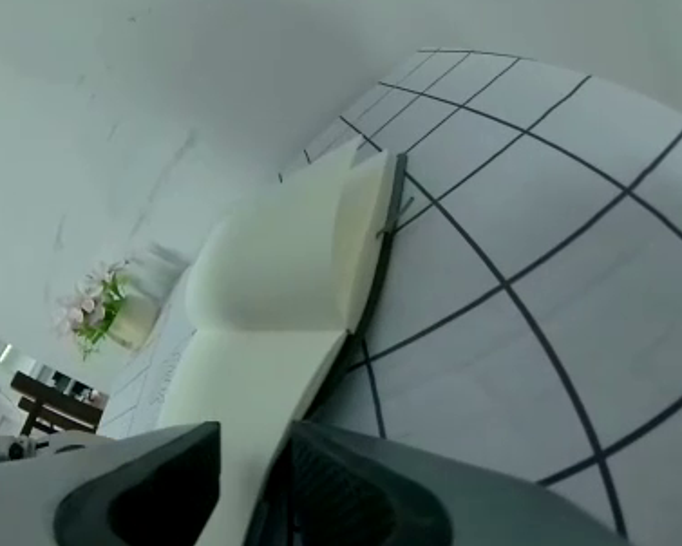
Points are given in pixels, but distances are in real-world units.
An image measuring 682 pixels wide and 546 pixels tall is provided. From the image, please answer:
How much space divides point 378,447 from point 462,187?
13.8 cm

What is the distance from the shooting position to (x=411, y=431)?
99 millimetres

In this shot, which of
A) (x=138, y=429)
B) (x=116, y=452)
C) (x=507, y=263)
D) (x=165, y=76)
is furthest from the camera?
(x=165, y=76)

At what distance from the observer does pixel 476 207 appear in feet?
0.460

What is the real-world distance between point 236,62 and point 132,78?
160 mm

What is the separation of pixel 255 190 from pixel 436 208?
1.146 ft

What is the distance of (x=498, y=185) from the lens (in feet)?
0.456

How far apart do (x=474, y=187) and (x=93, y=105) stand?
520 mm

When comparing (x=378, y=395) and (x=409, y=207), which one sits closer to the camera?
(x=378, y=395)

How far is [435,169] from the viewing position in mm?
180

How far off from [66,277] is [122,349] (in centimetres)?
30.5

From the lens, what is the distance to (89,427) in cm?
162.1

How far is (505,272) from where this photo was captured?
0.113 m

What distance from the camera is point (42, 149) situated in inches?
11.24

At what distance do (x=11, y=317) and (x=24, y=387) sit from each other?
5.320ft

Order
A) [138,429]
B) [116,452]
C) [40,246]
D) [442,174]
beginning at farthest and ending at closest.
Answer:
1. [40,246]
2. [138,429]
3. [442,174]
4. [116,452]

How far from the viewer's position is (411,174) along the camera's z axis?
0.192 m

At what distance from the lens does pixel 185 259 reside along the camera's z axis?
505mm

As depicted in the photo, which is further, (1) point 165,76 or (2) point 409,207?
(1) point 165,76

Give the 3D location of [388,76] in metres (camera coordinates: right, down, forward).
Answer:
(0.076, -0.258, 0.335)

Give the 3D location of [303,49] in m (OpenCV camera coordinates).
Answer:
(-0.031, -0.297, 0.311)

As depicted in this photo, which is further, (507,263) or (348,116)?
(348,116)

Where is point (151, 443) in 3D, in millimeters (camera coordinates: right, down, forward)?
(-57, 56, 63)
